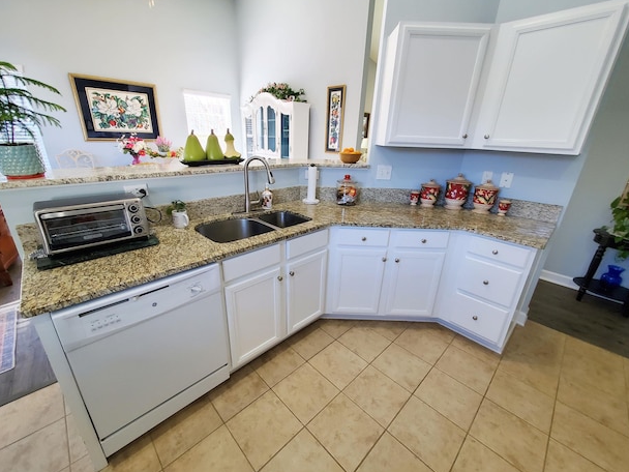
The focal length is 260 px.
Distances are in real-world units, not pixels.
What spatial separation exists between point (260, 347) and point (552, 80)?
7.92 feet

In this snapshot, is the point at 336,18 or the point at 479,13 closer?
the point at 479,13

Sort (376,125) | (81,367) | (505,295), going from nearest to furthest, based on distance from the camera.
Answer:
(81,367) → (505,295) → (376,125)

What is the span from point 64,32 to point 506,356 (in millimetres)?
6057

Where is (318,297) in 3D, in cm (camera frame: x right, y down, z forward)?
(2, 47, 195)

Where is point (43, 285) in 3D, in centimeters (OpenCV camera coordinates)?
(-101, 18, 93)

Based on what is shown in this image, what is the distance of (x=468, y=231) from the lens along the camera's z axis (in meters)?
1.76

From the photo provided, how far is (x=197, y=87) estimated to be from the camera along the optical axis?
462 centimetres

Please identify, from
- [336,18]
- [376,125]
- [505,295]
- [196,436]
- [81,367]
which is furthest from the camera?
[336,18]

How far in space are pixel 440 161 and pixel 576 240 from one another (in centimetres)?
174

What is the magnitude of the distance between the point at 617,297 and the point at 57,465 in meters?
4.04

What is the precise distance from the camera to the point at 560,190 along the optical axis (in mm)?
1881

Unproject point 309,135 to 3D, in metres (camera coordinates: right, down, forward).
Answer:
(-0.08, -1.61, 4.13)

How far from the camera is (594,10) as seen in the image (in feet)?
4.65

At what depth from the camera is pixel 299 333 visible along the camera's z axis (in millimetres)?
1996

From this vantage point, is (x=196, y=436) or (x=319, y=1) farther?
(x=319, y=1)

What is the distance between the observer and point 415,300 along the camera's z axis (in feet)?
6.62

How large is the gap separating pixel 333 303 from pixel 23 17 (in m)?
5.06

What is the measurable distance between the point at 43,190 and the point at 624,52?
10.6 feet

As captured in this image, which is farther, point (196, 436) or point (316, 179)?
point (316, 179)

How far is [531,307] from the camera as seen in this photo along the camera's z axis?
7.93 ft

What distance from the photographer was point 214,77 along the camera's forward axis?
4794 mm

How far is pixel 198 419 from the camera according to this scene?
136 centimetres
